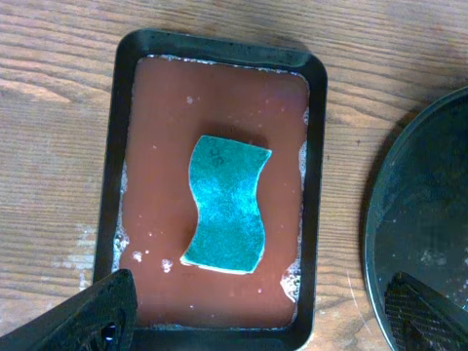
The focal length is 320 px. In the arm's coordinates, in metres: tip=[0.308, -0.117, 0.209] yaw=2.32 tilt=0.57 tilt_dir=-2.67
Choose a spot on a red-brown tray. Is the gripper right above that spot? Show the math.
Red-brown tray: pixel (151, 127)
Spot straight below the gripper: (222, 232)
Offset right in the picture: about -0.069 m
Offset up in the picture: about 0.097 m
Picture right, in the arm's axes = (cos(yaw), sin(yaw)) = (cos(2.32), sin(2.32)) = (-0.681, 0.732)
Picture up, in the arm's axes = (-sin(yaw), cos(yaw)) = (-0.732, -0.681)
Move = offset right * picture right + offset up * picture up = -0.069 * (-0.681, 0.732) + 0.097 * (-0.732, -0.681) = (-0.024, -0.117) m
Target = tip + move = (0.308, -0.117) + (-0.024, -0.117) = (0.284, -0.234) m
Length of the move = sqrt((-0.024)^2 + (-0.117)^2) = 0.119 m
Lined up (within 0.02 m)? 0.119 >= 0.02, so no
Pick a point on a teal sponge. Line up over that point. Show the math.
Teal sponge: pixel (228, 204)
Spot straight below the gripper: (222, 232)
Offset right in the picture: about 0.005 m
Offset up in the picture: about 0.026 m
Picture right, in the arm's axes = (cos(yaw), sin(yaw)) = (cos(2.32), sin(2.32)) = (-0.681, 0.732)
Picture up, in the arm's axes = (-sin(yaw), cos(yaw)) = (-0.732, -0.681)
Move = offset right * picture right + offset up * picture up = 0.005 * (-0.681, 0.732) + 0.026 * (-0.732, -0.681) = (-0.022, -0.014) m
Target = tip + move = (0.308, -0.117) + (-0.022, -0.014) = (0.286, -0.131) m
Length of the move = sqrt((-0.022)^2 + (-0.014)^2) = 0.026 m
Lined up before the move (within 0.02 m)? 0.026 >= 0.02, so no
